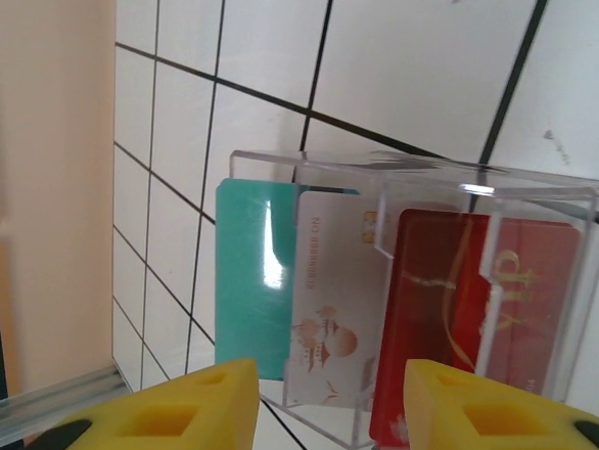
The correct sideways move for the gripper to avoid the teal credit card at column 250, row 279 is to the right.
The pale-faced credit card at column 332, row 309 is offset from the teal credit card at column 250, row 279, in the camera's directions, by 3.2 centimetres right, 0.9 centimetres down and 1.2 centimetres back.
